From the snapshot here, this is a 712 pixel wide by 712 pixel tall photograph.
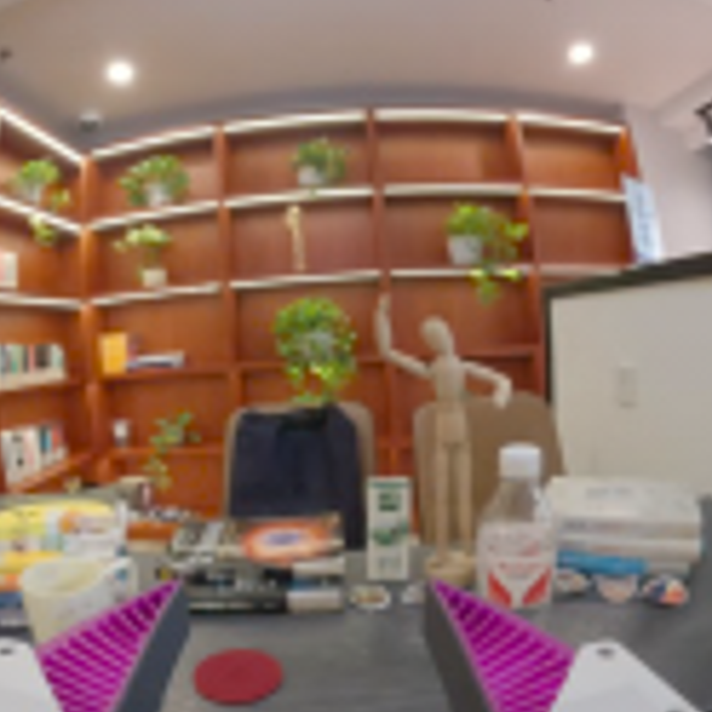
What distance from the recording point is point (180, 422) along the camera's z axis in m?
2.54

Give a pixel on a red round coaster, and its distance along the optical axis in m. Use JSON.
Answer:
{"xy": [238, 674], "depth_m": 0.392}

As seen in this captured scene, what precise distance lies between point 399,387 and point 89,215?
1944mm

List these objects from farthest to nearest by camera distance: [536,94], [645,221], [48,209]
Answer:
[536,94], [48,209], [645,221]

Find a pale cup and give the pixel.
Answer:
(71, 588)

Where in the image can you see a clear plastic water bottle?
(513, 531)

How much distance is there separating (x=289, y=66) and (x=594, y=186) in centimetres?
179.8

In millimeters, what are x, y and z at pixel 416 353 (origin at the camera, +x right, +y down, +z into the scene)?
(317, -18, 2614)

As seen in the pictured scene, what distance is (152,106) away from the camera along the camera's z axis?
2.31 meters

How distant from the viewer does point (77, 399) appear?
250.1cm

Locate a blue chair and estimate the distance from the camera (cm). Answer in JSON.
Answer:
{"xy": [301, 462], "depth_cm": 118.1}

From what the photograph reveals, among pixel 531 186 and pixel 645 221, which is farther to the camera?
pixel 531 186

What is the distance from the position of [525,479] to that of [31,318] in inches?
102.11

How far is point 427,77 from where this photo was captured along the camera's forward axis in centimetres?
233.4

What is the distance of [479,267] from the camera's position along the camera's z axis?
2.41m

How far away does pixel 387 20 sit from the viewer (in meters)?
1.84

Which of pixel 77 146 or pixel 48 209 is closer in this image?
pixel 48 209

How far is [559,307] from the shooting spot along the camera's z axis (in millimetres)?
1398

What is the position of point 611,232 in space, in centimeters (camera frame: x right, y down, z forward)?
(148.8, -72.4, 257.1)

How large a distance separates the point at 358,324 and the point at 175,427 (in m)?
1.11

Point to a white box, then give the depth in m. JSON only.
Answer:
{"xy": [623, 513], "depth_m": 0.529}

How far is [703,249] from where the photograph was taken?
2.35 meters
